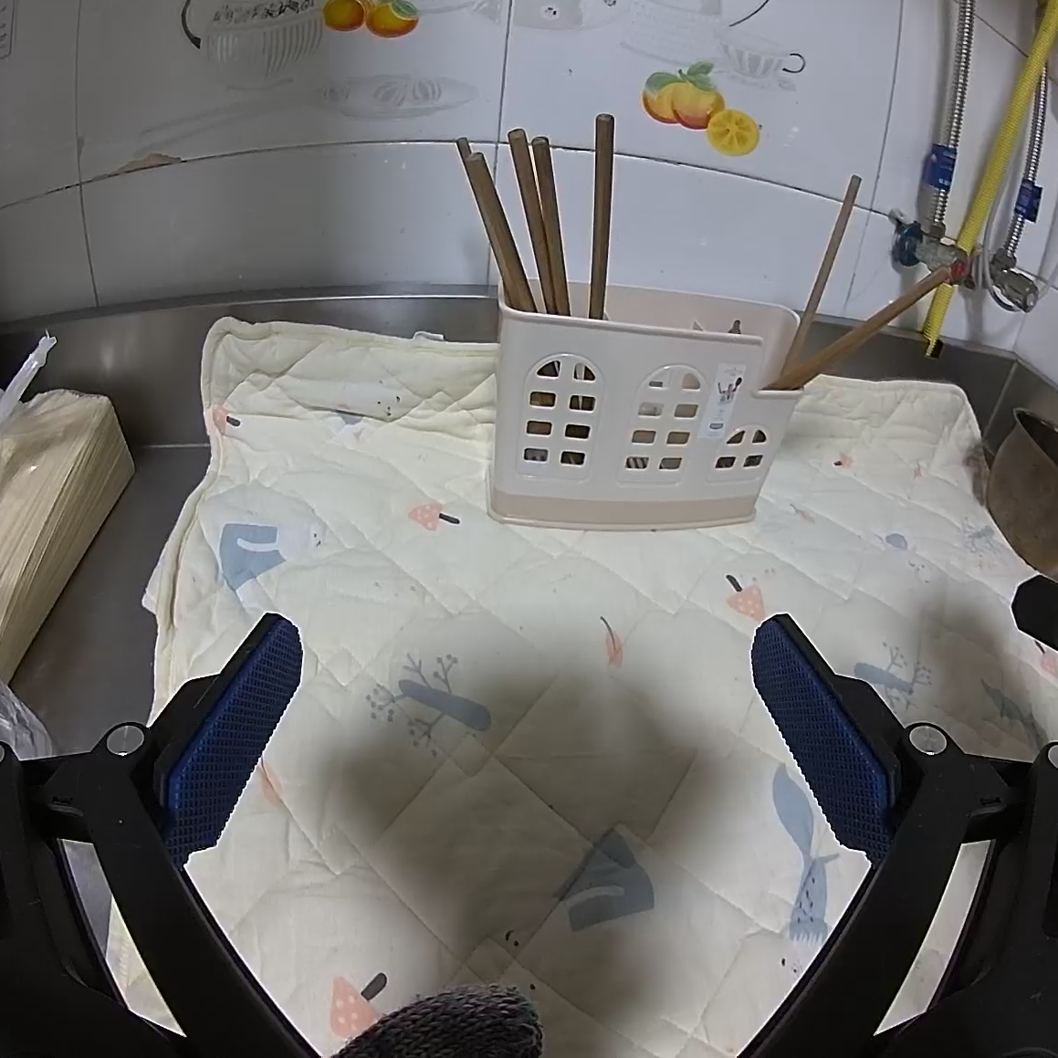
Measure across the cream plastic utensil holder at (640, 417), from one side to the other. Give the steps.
Real span ≈ 15.3 cm
Edge pixels: (639, 528), (654, 290)
Span in the image = √((654 − 639)² + (528 − 290)²) = 238 px
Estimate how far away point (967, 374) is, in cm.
48.6
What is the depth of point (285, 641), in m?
0.099
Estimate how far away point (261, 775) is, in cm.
20.0
